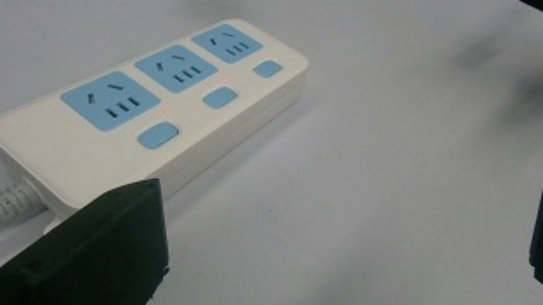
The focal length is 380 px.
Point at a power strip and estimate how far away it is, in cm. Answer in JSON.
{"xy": [144, 122], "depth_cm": 18.0}
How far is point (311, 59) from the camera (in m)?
0.300
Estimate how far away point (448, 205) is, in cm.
22.8
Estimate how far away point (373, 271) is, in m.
0.187
